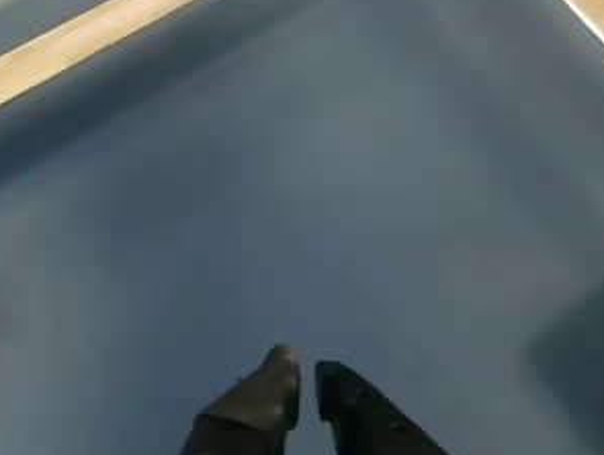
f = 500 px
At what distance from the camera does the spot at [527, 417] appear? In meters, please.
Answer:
0.261 m.
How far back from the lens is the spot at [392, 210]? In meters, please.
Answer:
0.274 m.
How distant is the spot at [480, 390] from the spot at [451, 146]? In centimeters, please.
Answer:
12.5 cm.
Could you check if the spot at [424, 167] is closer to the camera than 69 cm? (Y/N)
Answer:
Y.
